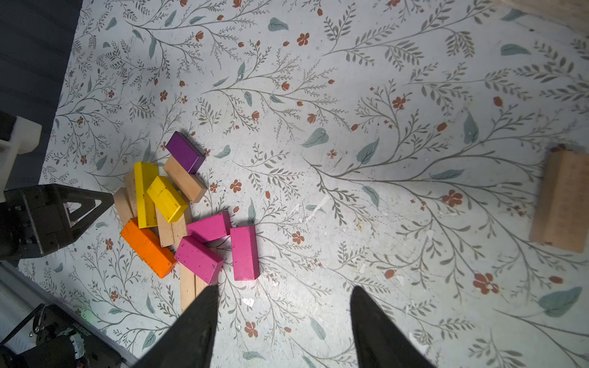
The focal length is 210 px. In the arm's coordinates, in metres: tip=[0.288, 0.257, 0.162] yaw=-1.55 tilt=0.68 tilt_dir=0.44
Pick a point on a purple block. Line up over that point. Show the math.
Purple block: at (185, 152)
Where the gripper would land: (327, 248)
Offset right in the picture ~ -0.197 m
Offset up in the picture ~ 0.117 m
Picture right, in the arm's axes = (cos(yaw), sin(yaw)) = (cos(-1.55), sin(-1.55)) = (0.021, -1.000)
Picture up, in the arm's axes = (-sin(yaw), cos(yaw)) = (1.000, 0.021)
Move = offset right * picture right + offset up * picture up = -0.197 * (0.021, -1.000) + 0.117 * (1.000, 0.021) = (0.113, 0.199) m
Target = tip + move = (0.288, 0.257) + (0.113, 0.199) = (0.401, 0.456) m
Length of the move = sqrt(0.113**2 + 0.199**2) = 0.229 m
Lined up before the move (within 0.02 m)? 0.229 >= 0.02, so no
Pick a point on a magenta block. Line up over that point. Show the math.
Magenta block: at (195, 256)
Where the gripper would land: (327, 248)
Offset right in the picture ~ -0.159 m
Offset up in the picture ~ -0.014 m
Picture right, in the arm's axes = (cos(yaw), sin(yaw)) = (cos(-1.55), sin(-1.55)) = (0.021, -1.000)
Picture up, in the arm's axes = (-sin(yaw), cos(yaw)) = (1.000, 0.021)
Move = offset right * picture right + offset up * picture up = -0.159 * (0.021, -1.000) + (-0.014) * (1.000, 0.021) = (-0.017, 0.159) m
Target = tip + move = (0.288, 0.257) + (-0.017, 0.159) = (0.271, 0.416) m
Length of the move = sqrt((-0.017)**2 + 0.159**2) = 0.160 m
Lined up before the move (within 0.02 m)? 0.160 >= 0.02, so no
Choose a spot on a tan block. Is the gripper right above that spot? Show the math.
Tan block: at (189, 183)
Where the gripper would land: (327, 248)
Offset right in the picture ~ -0.188 m
Offset up in the picture ~ 0.075 m
Picture right, in the arm's axes = (cos(yaw), sin(yaw)) = (cos(-1.55), sin(-1.55)) = (0.021, -1.000)
Picture up, in the arm's axes = (-sin(yaw), cos(yaw)) = (1.000, 0.021)
Move = offset right * picture right + offset up * picture up = -0.188 * (0.021, -1.000) + 0.075 * (1.000, 0.021) = (0.071, 0.190) m
Target = tip + move = (0.288, 0.257) + (0.071, 0.190) = (0.359, 0.447) m
Length of the move = sqrt(0.071**2 + 0.190**2) = 0.203 m
Lined up (within 0.02 m)? 0.203 >= 0.02, so no
